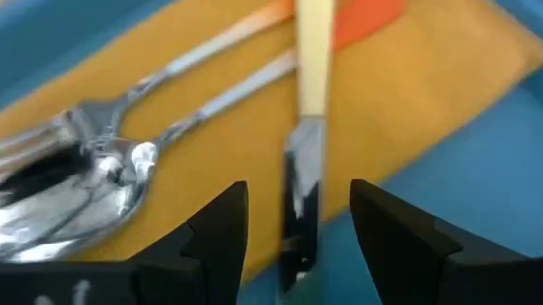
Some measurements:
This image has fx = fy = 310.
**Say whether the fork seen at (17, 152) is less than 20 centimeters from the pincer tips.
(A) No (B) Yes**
(B)

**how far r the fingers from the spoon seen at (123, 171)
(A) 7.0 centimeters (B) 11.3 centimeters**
(A)

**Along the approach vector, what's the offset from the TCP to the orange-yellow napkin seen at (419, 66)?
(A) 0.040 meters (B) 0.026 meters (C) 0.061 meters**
(A)

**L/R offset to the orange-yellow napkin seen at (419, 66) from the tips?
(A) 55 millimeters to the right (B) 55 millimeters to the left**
(A)

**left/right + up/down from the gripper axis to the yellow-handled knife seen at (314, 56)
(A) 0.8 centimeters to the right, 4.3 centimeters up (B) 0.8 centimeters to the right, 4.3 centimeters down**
(A)

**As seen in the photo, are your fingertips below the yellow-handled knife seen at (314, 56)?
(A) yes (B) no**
(A)

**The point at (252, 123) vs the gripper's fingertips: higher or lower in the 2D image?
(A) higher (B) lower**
(A)

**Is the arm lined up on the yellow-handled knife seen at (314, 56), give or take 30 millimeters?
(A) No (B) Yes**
(A)

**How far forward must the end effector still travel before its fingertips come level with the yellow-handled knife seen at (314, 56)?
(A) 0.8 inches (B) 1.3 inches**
(B)

